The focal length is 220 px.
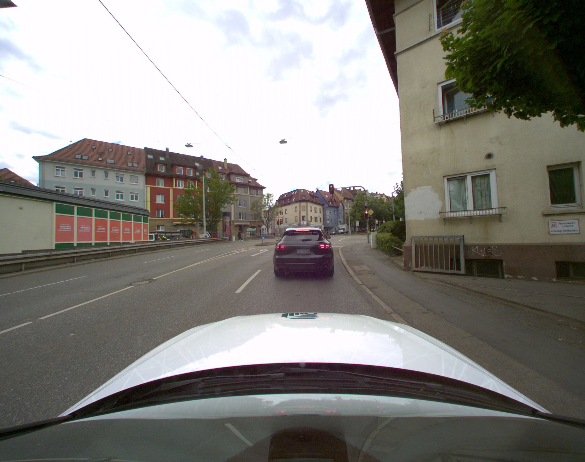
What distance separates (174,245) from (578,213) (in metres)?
23.8

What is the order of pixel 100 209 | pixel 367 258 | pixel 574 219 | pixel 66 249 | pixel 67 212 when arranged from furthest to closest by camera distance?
pixel 100 209
pixel 67 212
pixel 66 249
pixel 367 258
pixel 574 219

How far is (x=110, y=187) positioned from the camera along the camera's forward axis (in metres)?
40.8

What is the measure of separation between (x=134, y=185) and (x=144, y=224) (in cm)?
3071

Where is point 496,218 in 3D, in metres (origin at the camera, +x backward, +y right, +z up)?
(-6.12, 5.59, 0.31)

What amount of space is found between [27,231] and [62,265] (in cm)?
268

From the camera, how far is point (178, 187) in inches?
1867

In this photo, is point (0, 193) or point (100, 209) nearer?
point (0, 193)

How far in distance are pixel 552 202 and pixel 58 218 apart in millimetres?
21043

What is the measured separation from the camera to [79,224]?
13471 millimetres

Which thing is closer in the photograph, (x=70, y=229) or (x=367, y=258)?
(x=367, y=258)

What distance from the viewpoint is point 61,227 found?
12391 mm

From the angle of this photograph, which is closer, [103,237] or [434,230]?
[434,230]

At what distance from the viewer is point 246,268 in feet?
29.3

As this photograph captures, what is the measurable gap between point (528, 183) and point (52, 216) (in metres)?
20.5

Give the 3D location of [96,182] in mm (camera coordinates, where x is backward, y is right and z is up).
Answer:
(-39620, -36312, 8373)

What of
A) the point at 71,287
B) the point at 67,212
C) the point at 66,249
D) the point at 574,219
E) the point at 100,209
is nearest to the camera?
the point at 574,219

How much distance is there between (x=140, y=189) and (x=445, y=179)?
2029 inches

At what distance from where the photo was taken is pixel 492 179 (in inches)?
244

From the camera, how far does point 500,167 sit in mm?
6100

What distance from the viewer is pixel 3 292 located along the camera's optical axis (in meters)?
6.04

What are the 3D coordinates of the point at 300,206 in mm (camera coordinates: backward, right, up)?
(-70346, 1423, 7429)

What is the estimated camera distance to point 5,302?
198 inches
